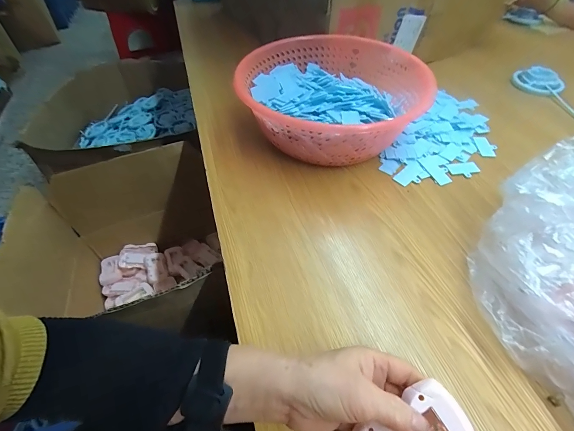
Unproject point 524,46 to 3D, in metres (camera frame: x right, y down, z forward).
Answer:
(0.848, -0.602, 1.068)

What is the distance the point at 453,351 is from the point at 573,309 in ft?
0.38

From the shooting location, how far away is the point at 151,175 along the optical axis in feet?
2.44

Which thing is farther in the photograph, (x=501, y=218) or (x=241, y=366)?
(x=501, y=218)

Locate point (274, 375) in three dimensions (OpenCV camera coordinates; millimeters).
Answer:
(-10, 124, 231)

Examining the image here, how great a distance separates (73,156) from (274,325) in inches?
38.99

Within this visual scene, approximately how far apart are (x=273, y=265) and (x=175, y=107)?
3.797ft

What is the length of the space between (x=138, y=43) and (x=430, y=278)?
2.67m

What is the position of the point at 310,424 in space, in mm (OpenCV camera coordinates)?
(18, 161, 231)

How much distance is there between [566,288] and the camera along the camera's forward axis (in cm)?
28.4

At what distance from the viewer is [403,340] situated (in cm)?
33.4

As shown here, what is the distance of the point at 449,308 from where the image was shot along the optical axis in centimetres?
35.5

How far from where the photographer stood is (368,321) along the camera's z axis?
0.34 m

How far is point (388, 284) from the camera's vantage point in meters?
0.38

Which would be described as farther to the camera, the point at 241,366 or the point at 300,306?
the point at 300,306

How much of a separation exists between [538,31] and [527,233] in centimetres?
114.2

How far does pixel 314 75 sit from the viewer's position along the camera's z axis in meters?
0.63

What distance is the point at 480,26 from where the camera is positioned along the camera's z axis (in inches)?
31.30

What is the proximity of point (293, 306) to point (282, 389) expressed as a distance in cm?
12.9

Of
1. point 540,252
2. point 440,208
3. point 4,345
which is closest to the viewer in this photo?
point 4,345

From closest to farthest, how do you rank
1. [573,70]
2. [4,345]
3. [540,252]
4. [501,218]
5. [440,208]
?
[4,345]
[540,252]
[501,218]
[440,208]
[573,70]

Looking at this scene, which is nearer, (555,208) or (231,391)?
(231,391)

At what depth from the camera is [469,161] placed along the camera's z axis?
1.747ft
